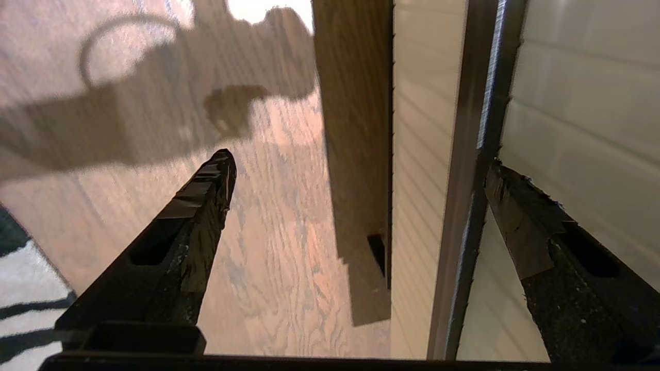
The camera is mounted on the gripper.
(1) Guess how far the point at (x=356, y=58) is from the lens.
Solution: 37.6cm.
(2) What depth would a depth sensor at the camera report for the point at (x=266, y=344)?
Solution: 61.8cm.
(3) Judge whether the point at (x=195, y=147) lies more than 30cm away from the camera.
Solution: Yep.
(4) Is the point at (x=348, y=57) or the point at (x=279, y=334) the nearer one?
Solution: The point at (x=348, y=57).
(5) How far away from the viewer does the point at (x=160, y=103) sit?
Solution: 36.7cm.
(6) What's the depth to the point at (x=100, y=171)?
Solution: 39.5cm.
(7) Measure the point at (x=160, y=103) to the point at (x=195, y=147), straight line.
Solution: 6.1cm.
